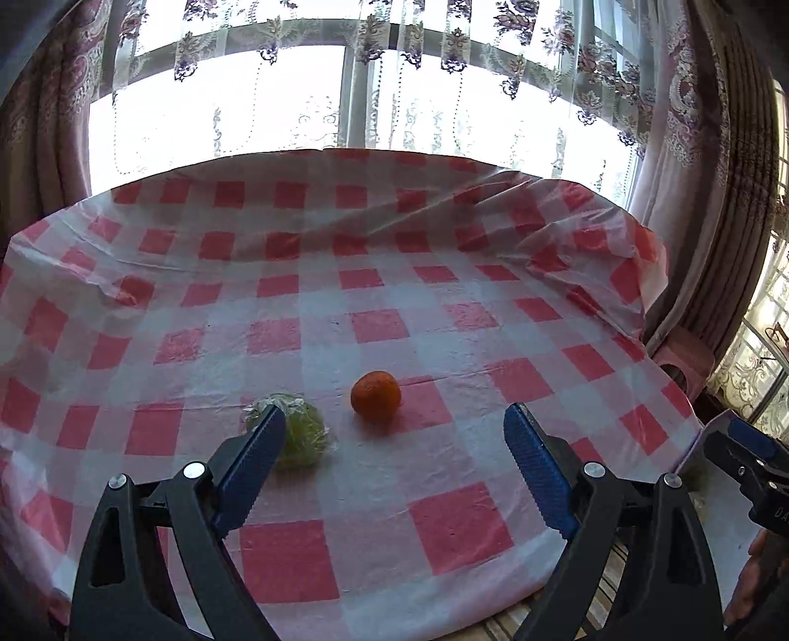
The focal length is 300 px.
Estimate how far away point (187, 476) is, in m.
0.06
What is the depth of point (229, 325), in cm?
30.9
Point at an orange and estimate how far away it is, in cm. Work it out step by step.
Location: (376, 397)
Endpoints: (364, 418), (388, 373)
Apparent size = √((388 - 364)² + (418 - 373)²) = 51 px
Physical size ≈ 3.8 cm
Distance from the camera = focal length × physical size / apparent size = 300 × 3.8 / 51 = 22.4 cm
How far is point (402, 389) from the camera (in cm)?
25.9
